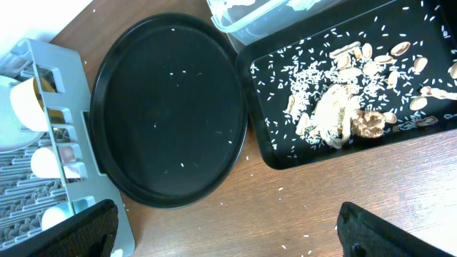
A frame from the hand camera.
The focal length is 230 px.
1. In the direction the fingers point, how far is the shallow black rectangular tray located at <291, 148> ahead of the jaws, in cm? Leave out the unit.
23.4
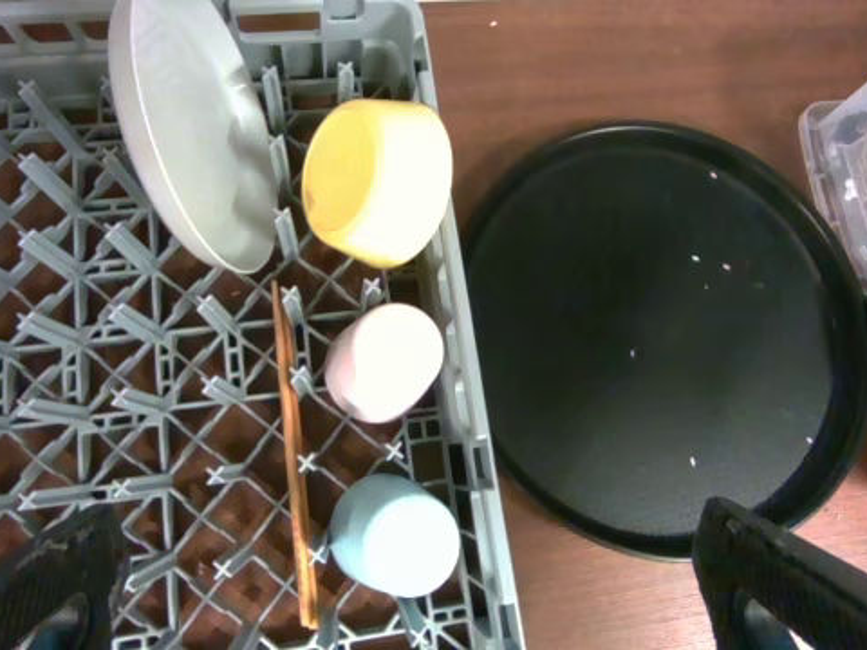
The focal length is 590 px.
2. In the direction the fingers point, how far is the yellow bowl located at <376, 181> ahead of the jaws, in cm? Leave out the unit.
29.4
